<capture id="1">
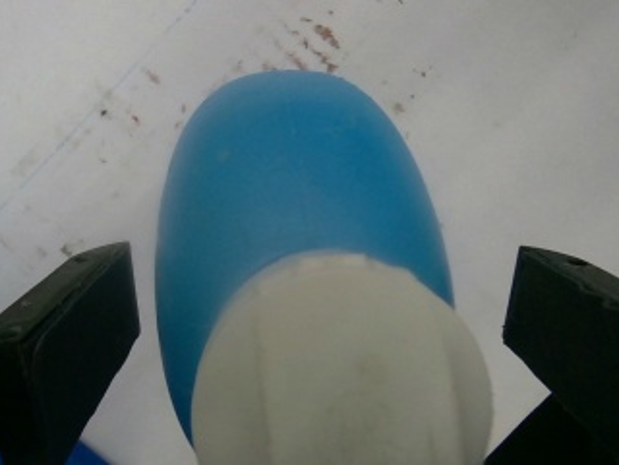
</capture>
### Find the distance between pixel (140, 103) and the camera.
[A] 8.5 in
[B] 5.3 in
A

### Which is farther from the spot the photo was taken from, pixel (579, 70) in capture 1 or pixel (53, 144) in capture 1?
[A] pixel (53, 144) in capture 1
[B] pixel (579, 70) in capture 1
B

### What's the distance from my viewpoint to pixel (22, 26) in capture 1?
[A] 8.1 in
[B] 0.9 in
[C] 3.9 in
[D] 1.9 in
A

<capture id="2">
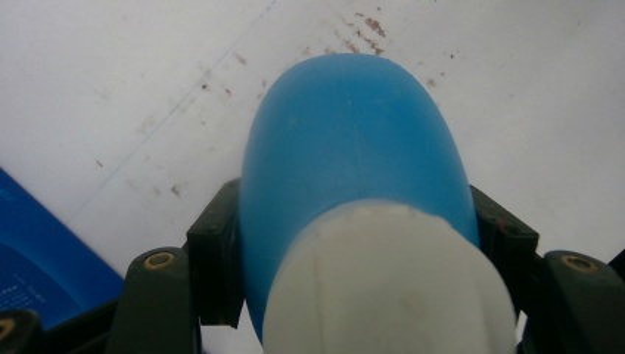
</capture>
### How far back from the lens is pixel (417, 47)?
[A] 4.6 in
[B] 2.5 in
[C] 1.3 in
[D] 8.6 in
D

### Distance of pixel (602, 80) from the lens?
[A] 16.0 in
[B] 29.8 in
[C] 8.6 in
C

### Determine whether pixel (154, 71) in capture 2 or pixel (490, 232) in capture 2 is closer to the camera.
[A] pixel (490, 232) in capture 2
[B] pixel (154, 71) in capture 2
A

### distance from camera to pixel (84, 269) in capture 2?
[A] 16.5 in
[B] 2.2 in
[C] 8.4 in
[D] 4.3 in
C

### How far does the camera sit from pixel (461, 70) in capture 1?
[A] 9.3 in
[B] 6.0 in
A

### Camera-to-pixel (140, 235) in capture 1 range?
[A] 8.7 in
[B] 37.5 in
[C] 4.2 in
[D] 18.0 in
A

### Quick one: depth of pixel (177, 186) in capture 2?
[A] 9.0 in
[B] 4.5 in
A

